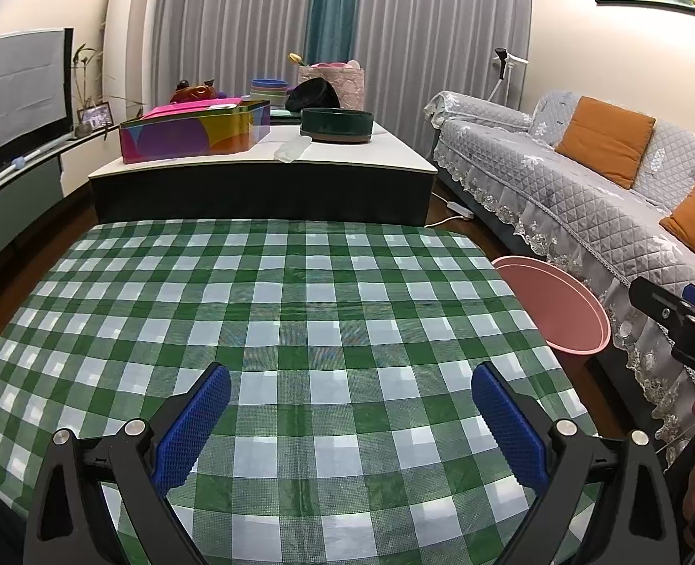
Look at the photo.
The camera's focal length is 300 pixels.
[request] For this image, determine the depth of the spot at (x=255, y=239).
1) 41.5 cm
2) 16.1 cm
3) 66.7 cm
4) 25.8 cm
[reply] 1)
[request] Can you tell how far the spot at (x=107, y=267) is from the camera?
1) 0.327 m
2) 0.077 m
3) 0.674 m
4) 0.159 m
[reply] 1)
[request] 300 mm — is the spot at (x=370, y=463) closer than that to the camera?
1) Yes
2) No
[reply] 1)
